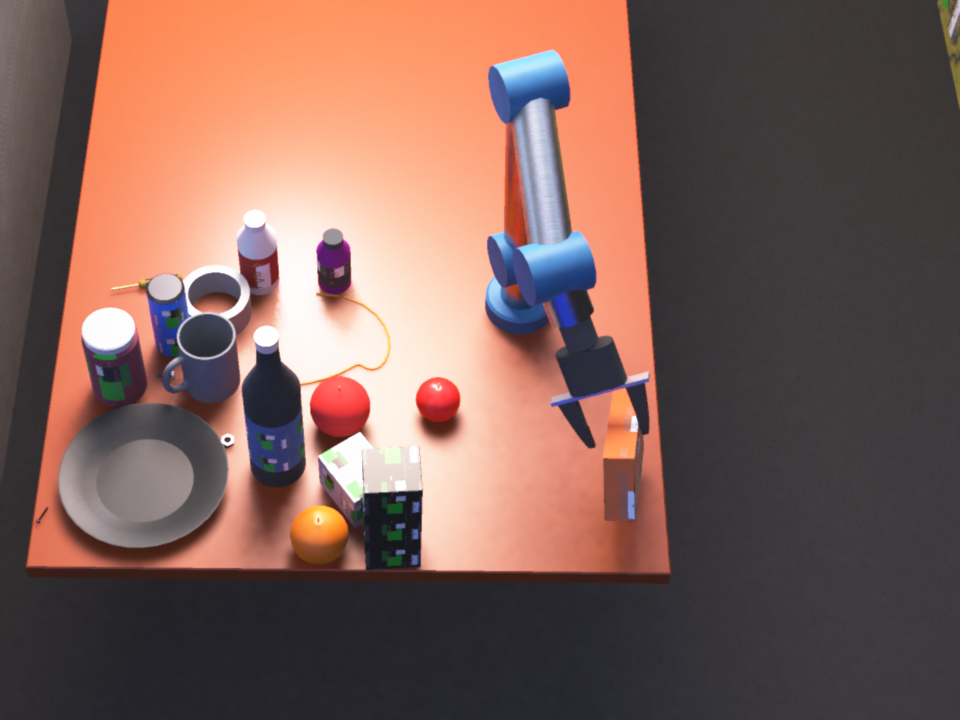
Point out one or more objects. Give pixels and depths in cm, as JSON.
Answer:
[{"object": "can", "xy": [167, 311], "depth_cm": 255.2}]

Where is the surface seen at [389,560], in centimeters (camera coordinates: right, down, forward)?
(-11.9, 26.3, 244.7)

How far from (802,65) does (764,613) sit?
142.0cm

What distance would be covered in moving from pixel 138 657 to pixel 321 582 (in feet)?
1.18

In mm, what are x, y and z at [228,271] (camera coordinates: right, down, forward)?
(-361, -127, 2677)

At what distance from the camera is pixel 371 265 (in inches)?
108.42

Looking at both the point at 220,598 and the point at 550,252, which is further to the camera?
the point at 220,598

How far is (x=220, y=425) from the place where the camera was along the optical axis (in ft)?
8.48

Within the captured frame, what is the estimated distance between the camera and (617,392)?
8.223 feet

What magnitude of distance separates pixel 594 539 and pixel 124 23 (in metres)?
1.19

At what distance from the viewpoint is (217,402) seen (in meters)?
2.61

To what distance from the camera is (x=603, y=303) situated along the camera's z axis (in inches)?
107.52

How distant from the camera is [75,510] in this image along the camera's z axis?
2.48m

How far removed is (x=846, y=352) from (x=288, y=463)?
66.05 inches

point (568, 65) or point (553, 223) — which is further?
point (568, 65)

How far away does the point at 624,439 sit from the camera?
239.1 cm

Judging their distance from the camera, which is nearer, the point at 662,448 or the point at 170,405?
the point at 170,405

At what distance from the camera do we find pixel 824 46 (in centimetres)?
431.7
